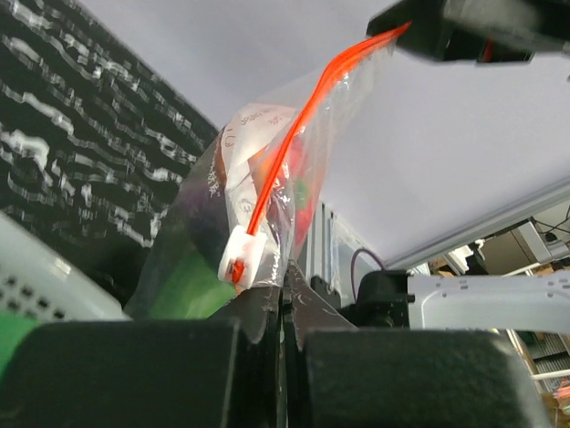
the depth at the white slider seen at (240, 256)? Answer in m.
roughly 0.112 m
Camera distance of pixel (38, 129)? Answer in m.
roughly 0.348 m
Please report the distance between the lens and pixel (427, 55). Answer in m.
roughly 0.295 m
